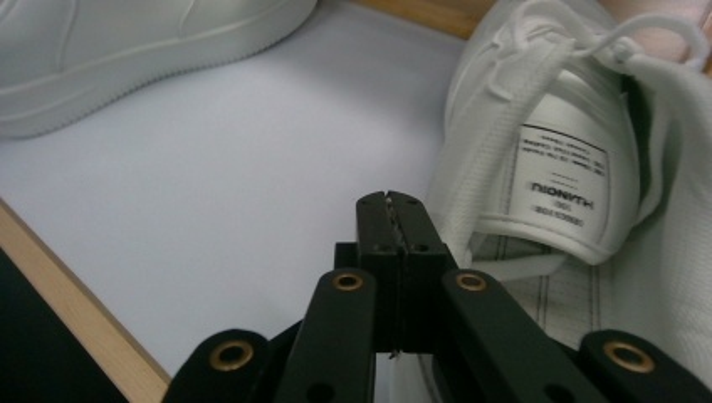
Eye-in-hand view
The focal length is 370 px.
### Pick the nearer of the spot at column 543, row 301 and the labelled tongue located at column 563, row 183.
labelled tongue located at column 563, row 183

### distance from camera to the spot at column 645, row 277 in m?
0.152

### what is distance of the spot at column 177, row 200 to the camera
(Unit: m)
0.223

### From the camera's point of view, which is nearer: the spot at column 69, row 51 or the spot at column 133, row 286?
spot at column 133, row 286

